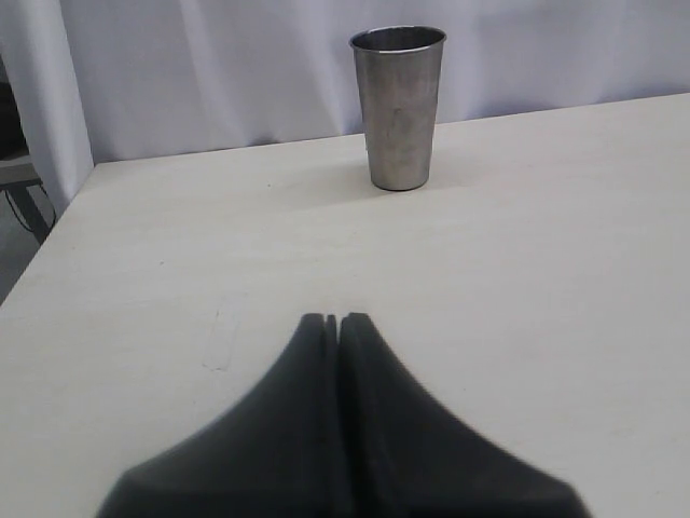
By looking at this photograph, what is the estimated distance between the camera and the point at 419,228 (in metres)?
0.483

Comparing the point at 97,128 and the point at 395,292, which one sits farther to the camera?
the point at 97,128

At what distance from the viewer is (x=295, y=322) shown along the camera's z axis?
39.4cm

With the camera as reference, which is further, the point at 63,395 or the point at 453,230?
the point at 453,230

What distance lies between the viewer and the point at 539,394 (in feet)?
1.046

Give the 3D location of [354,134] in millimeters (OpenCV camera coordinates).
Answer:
(15, -129, 683)

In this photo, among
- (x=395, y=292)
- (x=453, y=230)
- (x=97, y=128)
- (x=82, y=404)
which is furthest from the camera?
(x=97, y=128)

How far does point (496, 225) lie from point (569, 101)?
0.311m

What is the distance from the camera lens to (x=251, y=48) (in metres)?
0.616

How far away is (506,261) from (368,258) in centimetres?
11.3

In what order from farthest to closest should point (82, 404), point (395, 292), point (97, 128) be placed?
1. point (97, 128)
2. point (395, 292)
3. point (82, 404)

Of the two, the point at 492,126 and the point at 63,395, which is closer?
the point at 63,395

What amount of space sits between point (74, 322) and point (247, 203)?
0.661 feet

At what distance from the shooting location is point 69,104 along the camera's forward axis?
60.8cm

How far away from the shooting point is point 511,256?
1.425ft

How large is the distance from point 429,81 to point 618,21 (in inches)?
12.44

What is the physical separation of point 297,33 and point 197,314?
1.175 ft

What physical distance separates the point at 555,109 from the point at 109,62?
0.544 meters

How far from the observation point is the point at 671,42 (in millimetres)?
659

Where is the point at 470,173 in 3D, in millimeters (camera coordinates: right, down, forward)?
(136, -65, 563)

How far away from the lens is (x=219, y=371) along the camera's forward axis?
0.361 metres

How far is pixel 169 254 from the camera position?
0.490 meters

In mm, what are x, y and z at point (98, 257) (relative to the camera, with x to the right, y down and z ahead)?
(-227, 21, 497)
